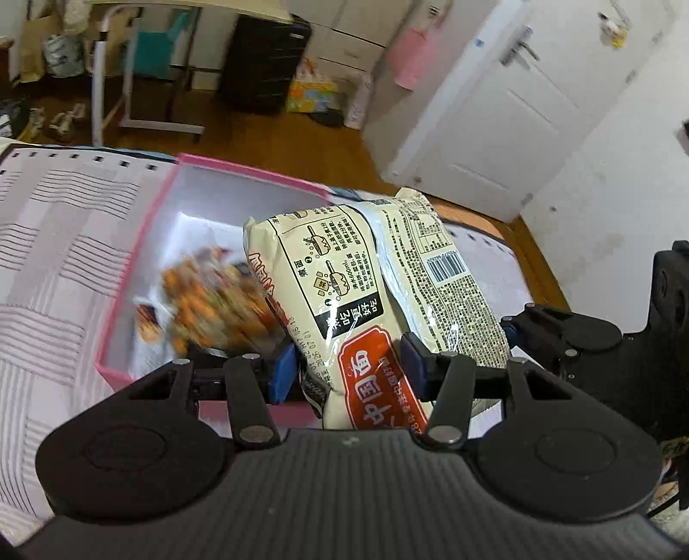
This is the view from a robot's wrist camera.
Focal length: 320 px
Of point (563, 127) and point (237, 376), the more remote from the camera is point (563, 127).
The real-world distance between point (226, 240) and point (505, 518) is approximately 46 cm.
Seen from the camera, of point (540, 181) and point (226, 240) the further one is point (540, 181).
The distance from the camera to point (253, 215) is 45 cm.
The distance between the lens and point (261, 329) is 31 cm.
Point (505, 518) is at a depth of 4 cm.
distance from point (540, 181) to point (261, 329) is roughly 195 cm
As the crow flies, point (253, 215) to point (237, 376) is 39 cm.
